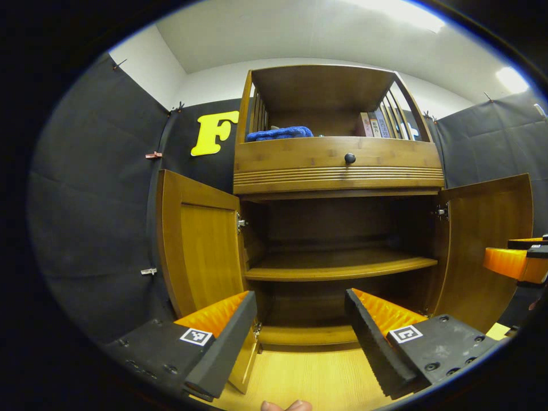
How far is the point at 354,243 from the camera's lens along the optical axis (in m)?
0.675

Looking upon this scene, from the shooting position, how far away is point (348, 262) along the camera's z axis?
0.469 metres

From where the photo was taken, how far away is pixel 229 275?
0.331m

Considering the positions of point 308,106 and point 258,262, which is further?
point 308,106

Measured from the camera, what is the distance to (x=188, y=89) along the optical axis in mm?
1036

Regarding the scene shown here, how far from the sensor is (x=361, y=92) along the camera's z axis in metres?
0.589

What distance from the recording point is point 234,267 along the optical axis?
36.6cm

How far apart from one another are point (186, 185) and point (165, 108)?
131.1 centimetres

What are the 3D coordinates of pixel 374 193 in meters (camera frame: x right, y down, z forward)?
(0.229, -0.033, 0.374)

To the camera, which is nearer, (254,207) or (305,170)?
(305,170)

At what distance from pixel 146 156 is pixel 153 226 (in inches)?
17.32

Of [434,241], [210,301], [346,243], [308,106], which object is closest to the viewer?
[210,301]

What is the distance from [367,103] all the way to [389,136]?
0.915 ft

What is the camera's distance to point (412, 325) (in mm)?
55

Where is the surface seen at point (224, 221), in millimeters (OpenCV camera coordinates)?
(-96, 33, 338)

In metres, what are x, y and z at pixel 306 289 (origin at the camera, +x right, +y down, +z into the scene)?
(0.136, 0.429, 0.735)

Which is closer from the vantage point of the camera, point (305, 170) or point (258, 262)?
point (305, 170)

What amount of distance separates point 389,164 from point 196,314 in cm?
46.8

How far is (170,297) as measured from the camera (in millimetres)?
155

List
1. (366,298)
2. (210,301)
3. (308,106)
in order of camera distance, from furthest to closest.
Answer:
(308,106) → (210,301) → (366,298)

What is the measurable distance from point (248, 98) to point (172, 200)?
0.518m

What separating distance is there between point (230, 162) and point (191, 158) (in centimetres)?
23.9

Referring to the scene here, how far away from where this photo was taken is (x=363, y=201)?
0.684m
